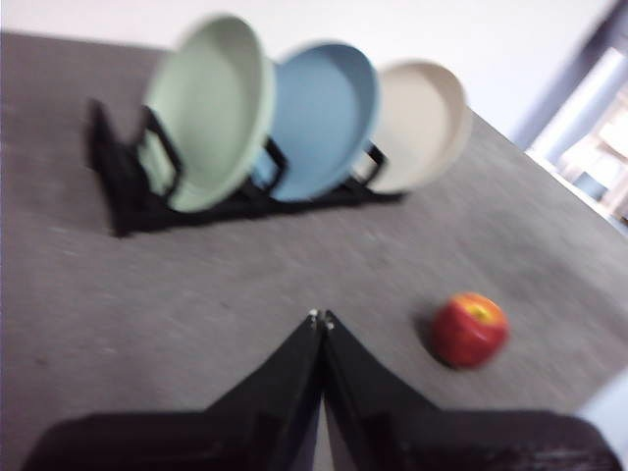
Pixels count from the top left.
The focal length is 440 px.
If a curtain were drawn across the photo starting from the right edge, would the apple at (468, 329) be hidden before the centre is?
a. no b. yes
b
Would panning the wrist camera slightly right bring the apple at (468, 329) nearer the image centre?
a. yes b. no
a
